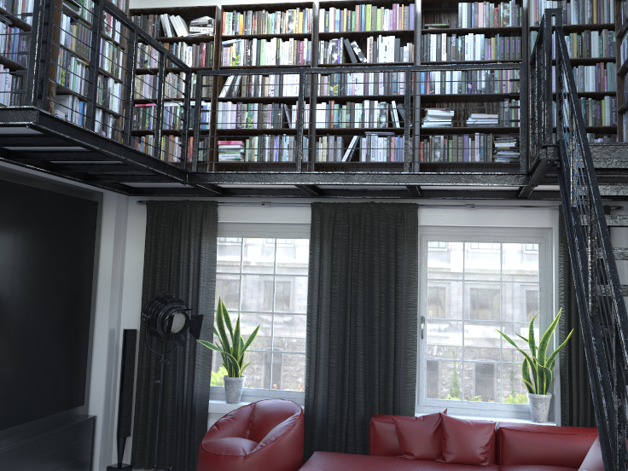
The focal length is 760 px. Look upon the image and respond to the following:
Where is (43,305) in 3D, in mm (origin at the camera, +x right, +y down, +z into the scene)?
(-2102, 542, 5944)

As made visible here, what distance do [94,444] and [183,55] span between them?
3514 millimetres

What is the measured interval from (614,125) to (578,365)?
77.2 inches

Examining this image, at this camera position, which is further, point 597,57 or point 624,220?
point 597,57

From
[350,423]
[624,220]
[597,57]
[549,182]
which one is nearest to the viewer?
[624,220]

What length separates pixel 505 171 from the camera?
6.43 metres

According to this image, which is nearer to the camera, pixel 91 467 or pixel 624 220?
pixel 624 220

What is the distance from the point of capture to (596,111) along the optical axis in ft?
19.9

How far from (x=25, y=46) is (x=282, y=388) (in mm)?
3619

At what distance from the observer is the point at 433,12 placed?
6.64 meters

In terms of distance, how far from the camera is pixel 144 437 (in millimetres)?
6813

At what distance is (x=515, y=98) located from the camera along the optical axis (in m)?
6.33

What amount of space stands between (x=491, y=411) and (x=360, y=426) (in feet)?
3.66

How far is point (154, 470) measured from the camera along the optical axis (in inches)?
242

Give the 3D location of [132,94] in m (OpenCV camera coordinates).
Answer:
(-1.20, -0.94, 4.97)

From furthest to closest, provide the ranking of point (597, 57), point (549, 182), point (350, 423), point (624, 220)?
point (350, 423)
point (597, 57)
point (549, 182)
point (624, 220)

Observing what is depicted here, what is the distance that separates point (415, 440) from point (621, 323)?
3.48 metres

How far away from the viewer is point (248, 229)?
275 inches

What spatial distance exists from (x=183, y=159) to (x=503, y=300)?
2.95m

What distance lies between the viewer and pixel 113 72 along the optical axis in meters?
6.08

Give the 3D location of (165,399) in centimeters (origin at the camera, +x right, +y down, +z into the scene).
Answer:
(-131, 145, 681)

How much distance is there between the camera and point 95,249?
6727mm
